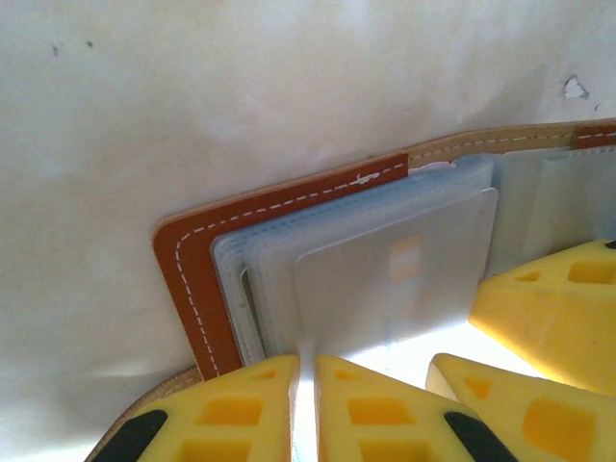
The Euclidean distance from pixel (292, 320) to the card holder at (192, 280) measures 0.9 inches.
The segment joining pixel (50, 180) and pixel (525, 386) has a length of 3.7 inches.
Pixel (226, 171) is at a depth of 2.9 inches.
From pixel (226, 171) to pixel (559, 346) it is 3.7 inches.
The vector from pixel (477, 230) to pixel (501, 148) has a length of 0.8 inches.
